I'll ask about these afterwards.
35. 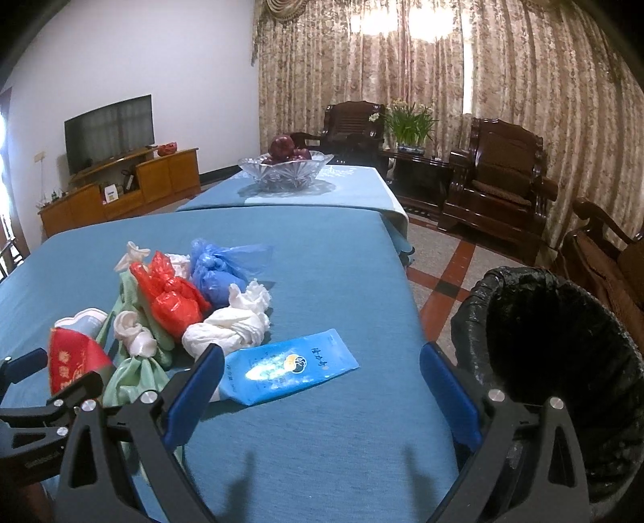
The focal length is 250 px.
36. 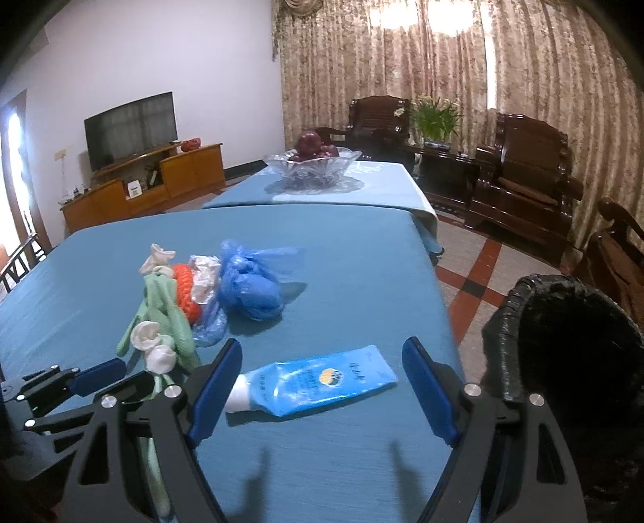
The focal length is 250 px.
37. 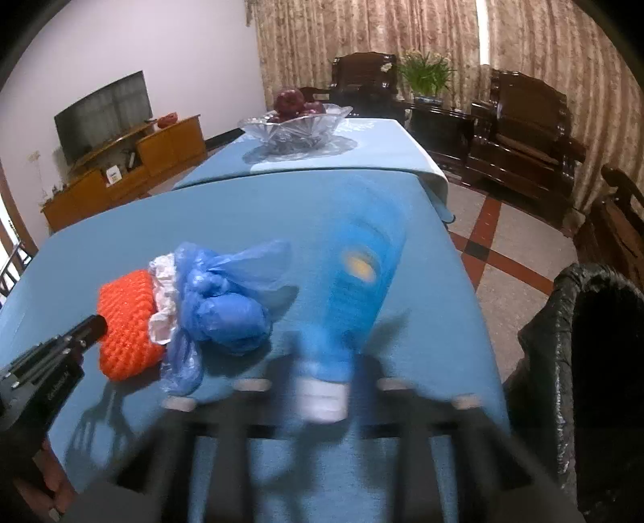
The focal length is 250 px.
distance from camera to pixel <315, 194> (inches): 13.4
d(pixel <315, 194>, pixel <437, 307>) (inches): 9.2
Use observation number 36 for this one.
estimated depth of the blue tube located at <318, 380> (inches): 7.0
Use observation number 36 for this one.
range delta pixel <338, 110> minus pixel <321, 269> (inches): 95.0
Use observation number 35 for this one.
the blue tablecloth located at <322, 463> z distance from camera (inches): 4.9
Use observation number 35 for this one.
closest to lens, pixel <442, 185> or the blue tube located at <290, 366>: blue tube located at <290, 366>
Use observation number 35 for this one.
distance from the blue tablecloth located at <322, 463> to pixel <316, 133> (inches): 134.3
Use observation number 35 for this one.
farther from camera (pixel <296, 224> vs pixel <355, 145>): pixel <355, 145>
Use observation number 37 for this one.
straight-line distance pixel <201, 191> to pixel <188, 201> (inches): 1.4
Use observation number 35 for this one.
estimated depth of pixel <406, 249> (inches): 20.9
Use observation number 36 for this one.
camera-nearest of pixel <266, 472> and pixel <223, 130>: pixel <266, 472>
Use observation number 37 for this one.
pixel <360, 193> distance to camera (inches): 13.1
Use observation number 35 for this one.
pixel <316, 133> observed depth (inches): 114.2
